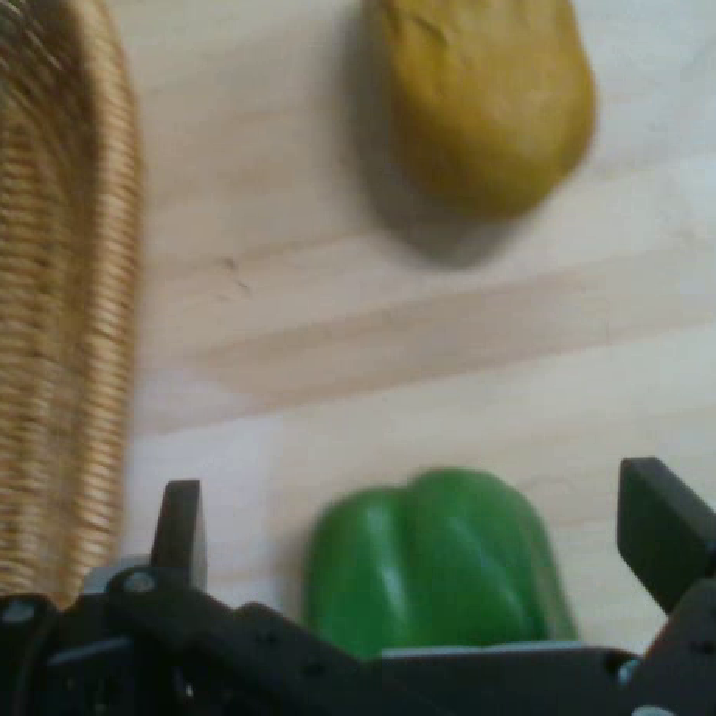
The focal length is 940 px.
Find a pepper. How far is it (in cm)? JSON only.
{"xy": [437, 570], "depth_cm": 24.1}
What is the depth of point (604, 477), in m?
0.273
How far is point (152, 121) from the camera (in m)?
0.313
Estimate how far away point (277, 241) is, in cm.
30.0
